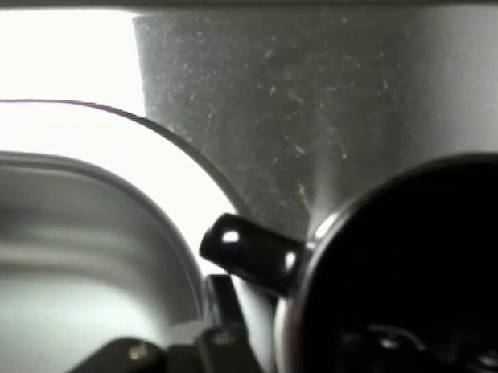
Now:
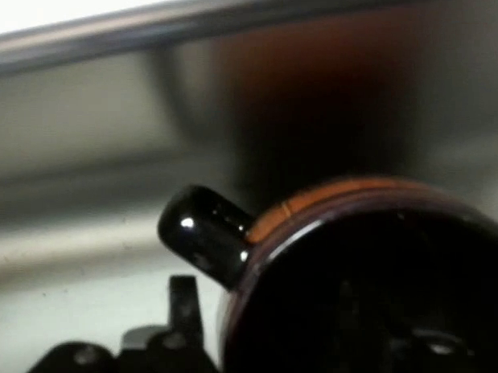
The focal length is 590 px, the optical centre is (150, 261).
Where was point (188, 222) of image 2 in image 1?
moved
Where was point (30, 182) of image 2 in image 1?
out of view
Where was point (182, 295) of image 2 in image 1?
on the gripper
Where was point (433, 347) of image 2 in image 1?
on the gripper
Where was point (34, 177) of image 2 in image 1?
out of view
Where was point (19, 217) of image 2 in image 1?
out of view
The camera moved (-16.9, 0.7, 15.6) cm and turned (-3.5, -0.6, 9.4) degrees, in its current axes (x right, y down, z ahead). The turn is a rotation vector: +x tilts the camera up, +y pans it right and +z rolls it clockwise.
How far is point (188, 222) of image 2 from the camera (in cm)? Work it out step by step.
Match in image 1: it moved, so can't triangulate
Depth by eye: about 17.2 cm
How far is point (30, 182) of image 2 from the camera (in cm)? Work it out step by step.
Match in image 1: out of view, so can't triangulate
Depth by eye: about 24.9 cm
